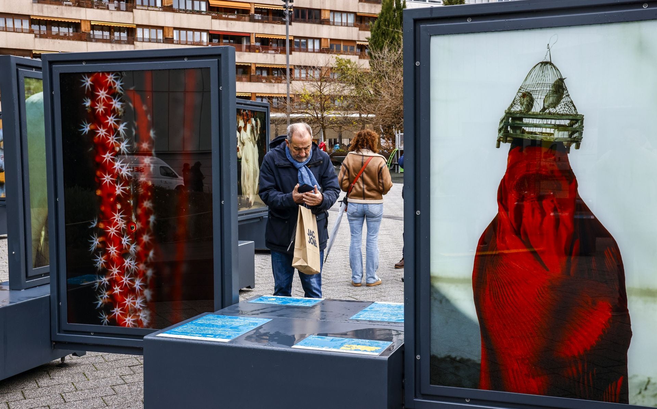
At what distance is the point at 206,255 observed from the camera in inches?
157

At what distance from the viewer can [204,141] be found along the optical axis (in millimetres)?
3875

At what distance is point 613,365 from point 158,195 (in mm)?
2619

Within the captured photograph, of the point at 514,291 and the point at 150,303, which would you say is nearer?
the point at 514,291

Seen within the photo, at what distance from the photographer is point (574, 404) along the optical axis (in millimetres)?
2822

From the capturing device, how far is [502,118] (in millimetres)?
2832

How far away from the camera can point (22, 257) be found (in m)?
4.90

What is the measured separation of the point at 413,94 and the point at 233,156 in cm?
128

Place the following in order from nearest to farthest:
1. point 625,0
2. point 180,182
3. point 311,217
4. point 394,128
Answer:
1. point 625,0
2. point 180,182
3. point 311,217
4. point 394,128

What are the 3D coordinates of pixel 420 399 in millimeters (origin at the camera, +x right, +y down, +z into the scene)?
(408, 868, 3064)

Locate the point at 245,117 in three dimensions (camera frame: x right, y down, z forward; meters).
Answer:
(-1.24, -1.30, 10.24)

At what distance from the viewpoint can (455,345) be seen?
3.03 metres

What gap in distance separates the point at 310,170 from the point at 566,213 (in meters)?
2.74

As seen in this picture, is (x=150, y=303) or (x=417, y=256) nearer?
(x=417, y=256)

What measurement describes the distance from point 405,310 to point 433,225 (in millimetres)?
398

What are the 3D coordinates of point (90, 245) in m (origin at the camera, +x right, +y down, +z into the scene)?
(-1.47, 0.25, 4.23)

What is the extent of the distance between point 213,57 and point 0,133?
31.8 feet

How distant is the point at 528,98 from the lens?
2791 millimetres

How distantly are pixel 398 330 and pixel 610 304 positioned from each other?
1011 mm

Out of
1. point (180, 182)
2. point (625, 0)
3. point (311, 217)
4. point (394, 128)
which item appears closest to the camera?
point (625, 0)

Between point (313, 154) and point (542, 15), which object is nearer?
point (542, 15)

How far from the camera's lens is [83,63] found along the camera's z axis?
4.08 metres

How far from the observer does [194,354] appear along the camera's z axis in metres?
3.11
